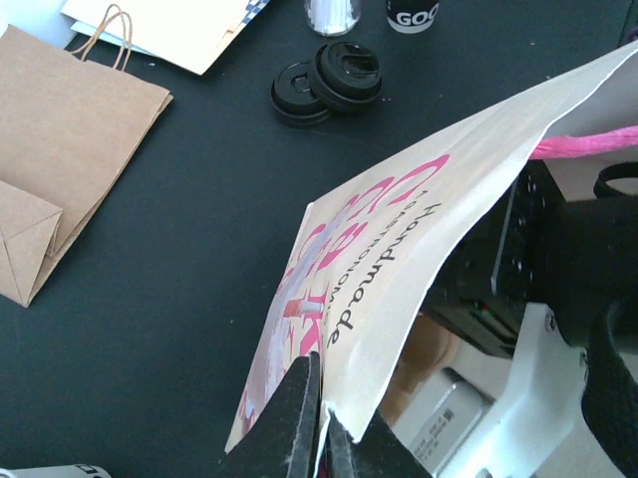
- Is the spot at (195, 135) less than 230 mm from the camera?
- no
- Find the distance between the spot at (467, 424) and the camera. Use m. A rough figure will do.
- 0.13 m
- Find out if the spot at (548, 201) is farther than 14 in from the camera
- no
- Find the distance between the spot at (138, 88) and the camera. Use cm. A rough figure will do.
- 50 cm
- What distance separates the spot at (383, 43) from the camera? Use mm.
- 509 mm
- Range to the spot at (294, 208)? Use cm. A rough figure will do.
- 43 cm
